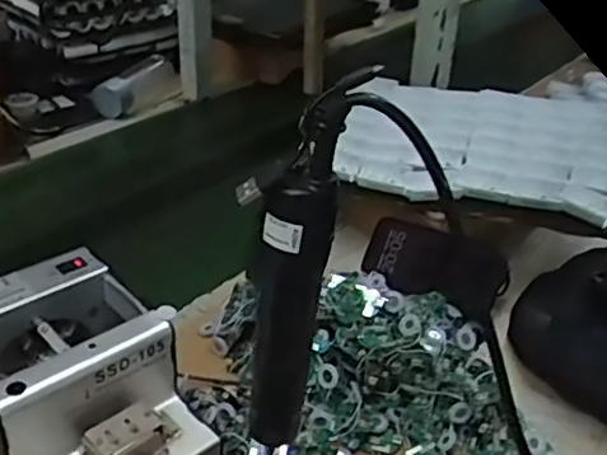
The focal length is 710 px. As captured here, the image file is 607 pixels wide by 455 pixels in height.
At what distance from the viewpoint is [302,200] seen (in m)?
0.355

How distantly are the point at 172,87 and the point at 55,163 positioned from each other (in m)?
0.295

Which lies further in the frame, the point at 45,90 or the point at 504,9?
the point at 504,9

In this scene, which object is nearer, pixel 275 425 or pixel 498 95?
pixel 275 425

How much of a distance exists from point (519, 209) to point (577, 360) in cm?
18.3

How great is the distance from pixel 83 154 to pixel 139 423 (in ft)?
2.190

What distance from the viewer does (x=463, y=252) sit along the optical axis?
778 millimetres

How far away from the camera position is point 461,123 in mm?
868

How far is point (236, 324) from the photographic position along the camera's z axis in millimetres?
668

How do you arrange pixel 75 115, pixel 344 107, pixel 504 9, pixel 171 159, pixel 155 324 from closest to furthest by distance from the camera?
pixel 344 107
pixel 155 324
pixel 171 159
pixel 75 115
pixel 504 9

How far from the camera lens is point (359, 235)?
0.891 m

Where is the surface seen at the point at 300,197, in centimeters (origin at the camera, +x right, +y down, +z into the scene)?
(-0.1, -1.5, 35.4)

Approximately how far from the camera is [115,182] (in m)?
1.054

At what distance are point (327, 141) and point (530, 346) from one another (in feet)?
1.355

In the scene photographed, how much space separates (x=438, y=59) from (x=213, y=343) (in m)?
0.507

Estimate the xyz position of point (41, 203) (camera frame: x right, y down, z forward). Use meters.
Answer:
(-0.364, -0.033, 0.989)

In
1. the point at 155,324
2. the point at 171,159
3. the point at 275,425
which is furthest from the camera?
the point at 171,159

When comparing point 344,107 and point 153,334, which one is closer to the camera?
point 344,107

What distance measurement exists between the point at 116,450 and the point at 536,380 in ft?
1.284

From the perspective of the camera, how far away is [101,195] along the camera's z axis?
1.029 m

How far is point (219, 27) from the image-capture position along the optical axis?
4.111 ft

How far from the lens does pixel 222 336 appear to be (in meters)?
0.673

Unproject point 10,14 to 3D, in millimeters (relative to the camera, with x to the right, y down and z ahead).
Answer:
(-499, -363, 1214)
